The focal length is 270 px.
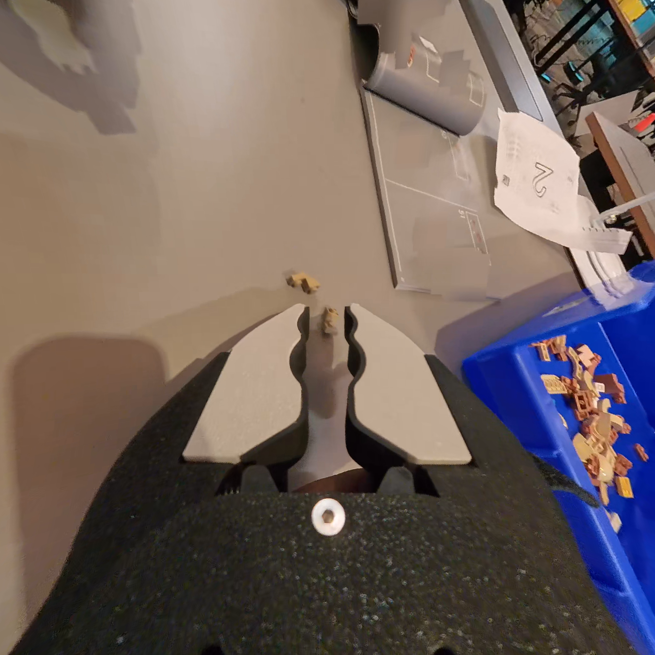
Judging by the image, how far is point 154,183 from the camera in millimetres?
144

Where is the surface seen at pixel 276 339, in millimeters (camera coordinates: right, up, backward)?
(-19, -5, -100)

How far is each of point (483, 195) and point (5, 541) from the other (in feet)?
1.321

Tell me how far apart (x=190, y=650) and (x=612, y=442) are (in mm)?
376

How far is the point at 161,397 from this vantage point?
0.394 feet

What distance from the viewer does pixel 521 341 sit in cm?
15.6

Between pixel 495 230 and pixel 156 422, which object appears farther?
pixel 495 230

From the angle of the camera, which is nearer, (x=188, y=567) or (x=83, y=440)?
(x=188, y=567)

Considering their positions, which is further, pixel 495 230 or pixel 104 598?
pixel 495 230

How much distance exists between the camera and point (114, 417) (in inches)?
4.38

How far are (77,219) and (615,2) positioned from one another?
475.7cm

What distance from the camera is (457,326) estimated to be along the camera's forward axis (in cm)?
22.1

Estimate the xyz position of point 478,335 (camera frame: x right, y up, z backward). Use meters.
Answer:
(0.126, -0.007, -0.230)

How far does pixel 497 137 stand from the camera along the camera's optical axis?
0.354 m

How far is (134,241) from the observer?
0.132 m

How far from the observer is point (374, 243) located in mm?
204

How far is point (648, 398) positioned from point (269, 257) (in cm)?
45.8

